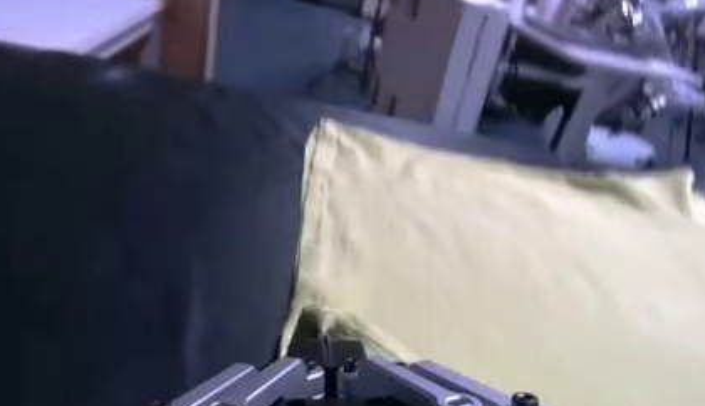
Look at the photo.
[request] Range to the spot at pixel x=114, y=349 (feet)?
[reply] 0.9 ft
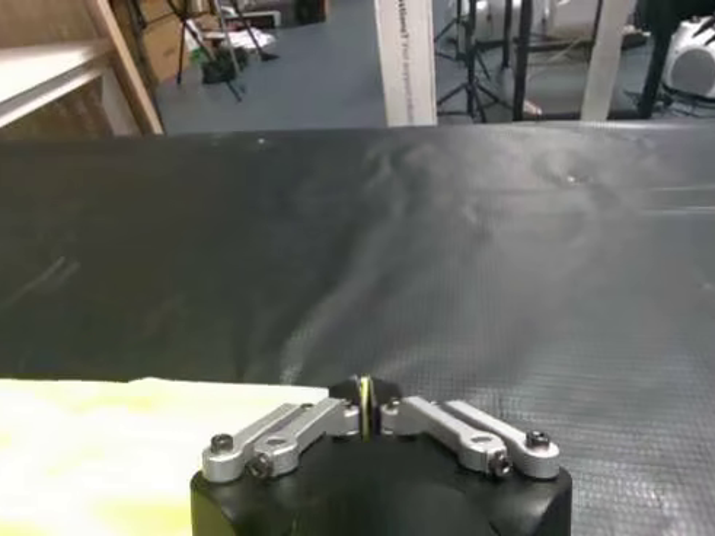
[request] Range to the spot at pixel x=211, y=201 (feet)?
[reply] 1.3 ft
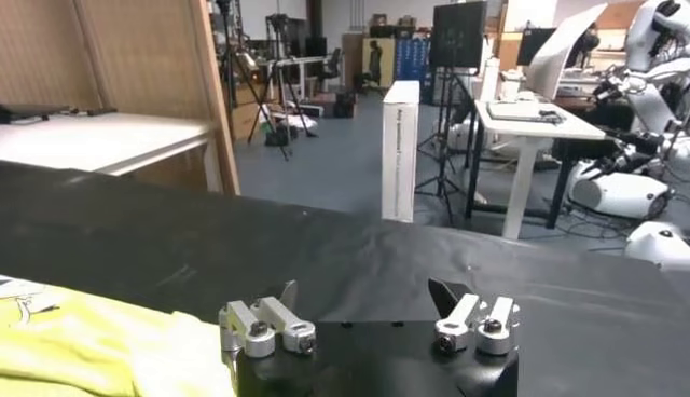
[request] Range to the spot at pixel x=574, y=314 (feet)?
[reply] 1.3 ft
